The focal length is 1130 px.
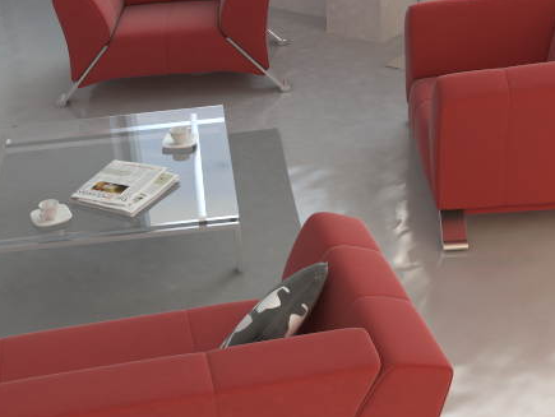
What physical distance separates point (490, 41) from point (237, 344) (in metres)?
2.66

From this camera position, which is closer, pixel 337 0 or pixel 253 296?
pixel 253 296

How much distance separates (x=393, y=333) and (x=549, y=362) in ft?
4.03

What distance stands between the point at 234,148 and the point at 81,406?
297 cm

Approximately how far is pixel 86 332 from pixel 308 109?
8.70ft

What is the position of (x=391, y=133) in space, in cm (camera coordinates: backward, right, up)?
(-560, 56, 37)

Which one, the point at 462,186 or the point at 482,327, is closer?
the point at 482,327

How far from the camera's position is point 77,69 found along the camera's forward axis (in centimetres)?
604

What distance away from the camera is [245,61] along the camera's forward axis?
6.04m

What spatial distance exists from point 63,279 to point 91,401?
6.31 feet

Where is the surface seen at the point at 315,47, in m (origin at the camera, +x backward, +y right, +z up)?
(-6.69, 0.22, 0.95)

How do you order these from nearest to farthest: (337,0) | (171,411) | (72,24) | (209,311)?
1. (171,411)
2. (209,311)
3. (72,24)
4. (337,0)

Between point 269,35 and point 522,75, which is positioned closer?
point 522,75

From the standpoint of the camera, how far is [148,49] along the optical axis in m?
5.97

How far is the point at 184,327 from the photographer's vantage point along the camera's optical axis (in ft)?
11.6

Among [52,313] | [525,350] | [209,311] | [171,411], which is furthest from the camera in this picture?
[52,313]

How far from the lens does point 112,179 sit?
15.2 feet

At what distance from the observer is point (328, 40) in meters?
6.79

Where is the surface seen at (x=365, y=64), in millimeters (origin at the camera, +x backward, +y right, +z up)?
(-6413, 496, 816)

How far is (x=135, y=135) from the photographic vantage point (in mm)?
5070

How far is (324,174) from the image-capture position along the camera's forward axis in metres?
5.27

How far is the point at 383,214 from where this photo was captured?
4897 mm

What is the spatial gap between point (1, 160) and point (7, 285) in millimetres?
658
